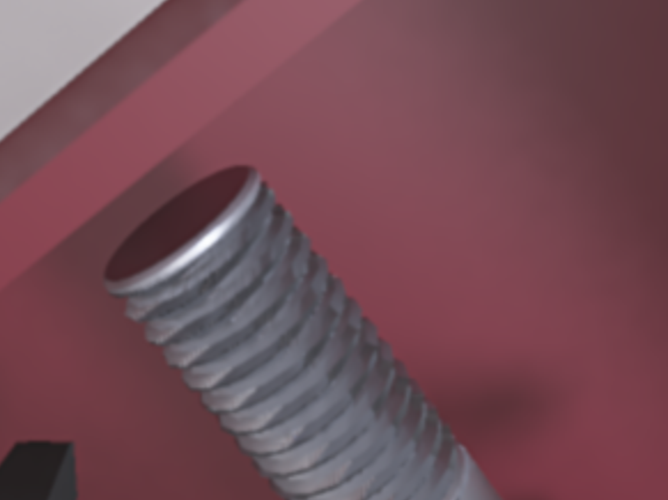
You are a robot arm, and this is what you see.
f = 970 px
Tell me how far it is between the bolt near x=352, y=423 and the point at x=611, y=159. Tell me briefly.
Answer: Close to 46 mm.
From the viewpoint of this shot, is the bolt near x=352, y=423 under 200 mm away?
Answer: Yes.
What's the distance to the point at x=187, y=152 from the camera position? Tell me briefly.
Answer: Maybe 115 mm.
In this photo, does the point at x=611, y=159 lie less than 48 mm from the point the shot was taken from?
Answer: No.
Any idea how far the point at x=40, y=5 is from the point at x=432, y=180? Tell me briefly.
Answer: My estimate is 50 mm.
